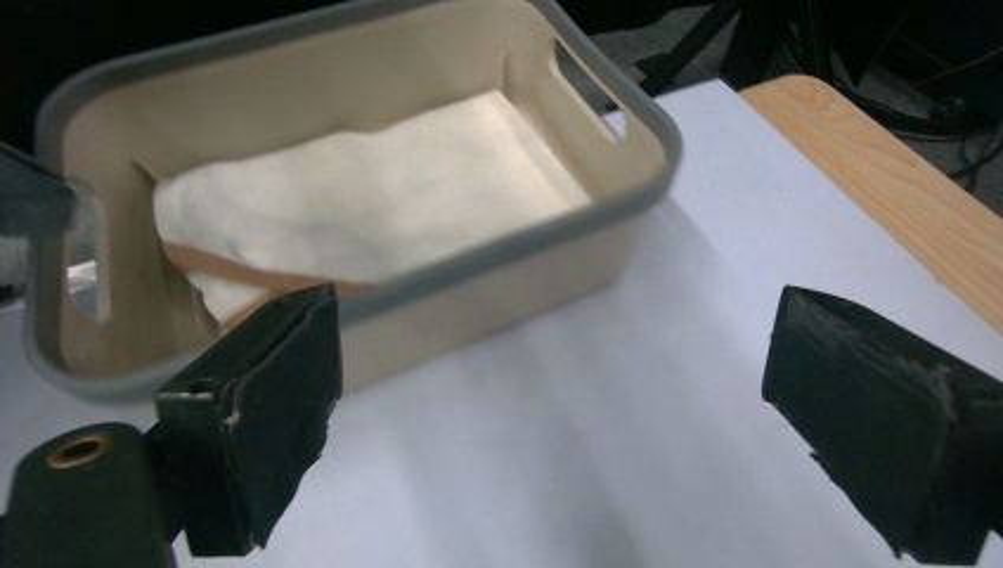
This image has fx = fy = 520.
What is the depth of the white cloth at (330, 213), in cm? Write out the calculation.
True size ≈ 21.4 cm
Edges: (196, 248), (554, 156)
Size in the image = sqrt((554 - 196)^2 + (248 - 156)^2) = 370 px
Depth = focal length * true size / size in the image = 520 * 21.4 / 370 = 30.1 cm
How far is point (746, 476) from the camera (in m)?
0.23
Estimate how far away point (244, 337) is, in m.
0.07
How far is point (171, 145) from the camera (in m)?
0.30
